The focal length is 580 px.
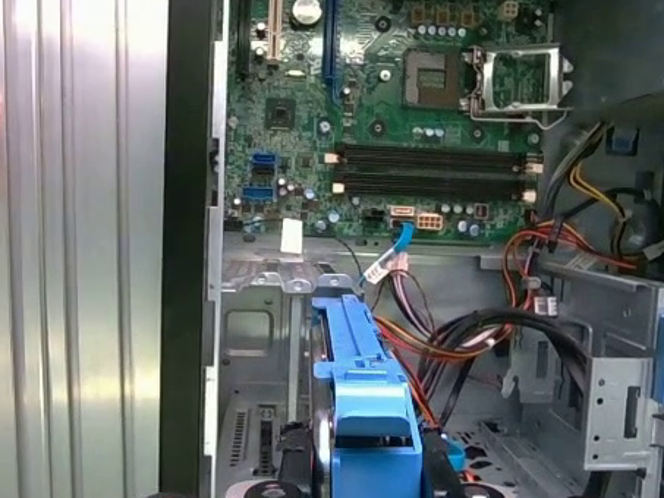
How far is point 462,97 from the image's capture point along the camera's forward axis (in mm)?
428

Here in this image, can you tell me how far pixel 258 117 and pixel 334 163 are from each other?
64mm

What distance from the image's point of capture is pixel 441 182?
1.401 feet

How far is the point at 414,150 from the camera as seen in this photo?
1.386 ft

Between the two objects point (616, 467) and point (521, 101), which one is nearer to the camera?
point (616, 467)

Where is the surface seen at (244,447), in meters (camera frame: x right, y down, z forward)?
(-0.056, 0.125, 0.366)

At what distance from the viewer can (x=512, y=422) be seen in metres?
0.465

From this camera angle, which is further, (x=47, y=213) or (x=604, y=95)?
(x=47, y=213)

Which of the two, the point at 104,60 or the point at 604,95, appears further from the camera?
the point at 104,60

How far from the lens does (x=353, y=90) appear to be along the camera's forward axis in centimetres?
41.9

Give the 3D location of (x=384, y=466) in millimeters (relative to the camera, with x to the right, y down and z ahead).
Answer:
(12, 50, 134)

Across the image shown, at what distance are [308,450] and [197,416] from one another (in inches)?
5.73

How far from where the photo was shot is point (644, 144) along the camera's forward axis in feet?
1.500

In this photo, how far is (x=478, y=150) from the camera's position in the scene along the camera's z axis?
43.3 cm

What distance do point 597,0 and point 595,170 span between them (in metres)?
0.130

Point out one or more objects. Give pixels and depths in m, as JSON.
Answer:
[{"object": "table", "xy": [68, 264], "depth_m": 0.427}]

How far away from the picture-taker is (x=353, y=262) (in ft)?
1.422

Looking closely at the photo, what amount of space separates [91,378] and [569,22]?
44.0 centimetres
